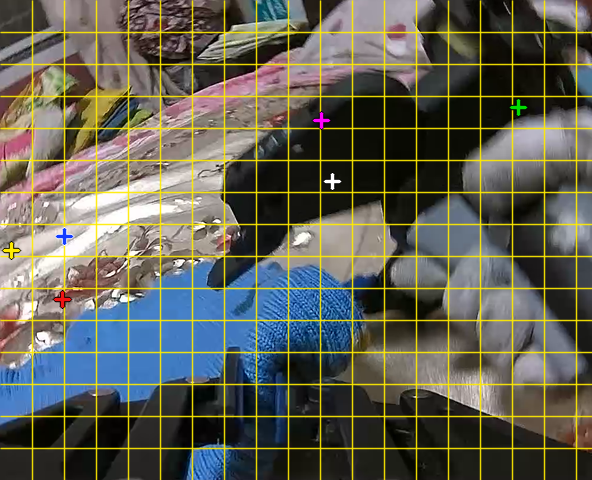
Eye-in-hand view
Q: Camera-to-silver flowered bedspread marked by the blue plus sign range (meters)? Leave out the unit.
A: 0.523
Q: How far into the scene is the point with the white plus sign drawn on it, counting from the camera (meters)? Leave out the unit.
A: 0.173
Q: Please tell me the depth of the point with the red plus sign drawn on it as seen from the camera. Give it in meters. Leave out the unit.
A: 0.390
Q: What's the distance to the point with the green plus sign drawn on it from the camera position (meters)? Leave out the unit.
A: 0.146
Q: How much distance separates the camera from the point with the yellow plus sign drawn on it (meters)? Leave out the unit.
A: 0.539
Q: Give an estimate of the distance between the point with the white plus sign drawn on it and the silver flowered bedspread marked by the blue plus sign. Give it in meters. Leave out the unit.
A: 0.472
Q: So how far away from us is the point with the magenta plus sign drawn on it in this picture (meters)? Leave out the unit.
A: 0.153
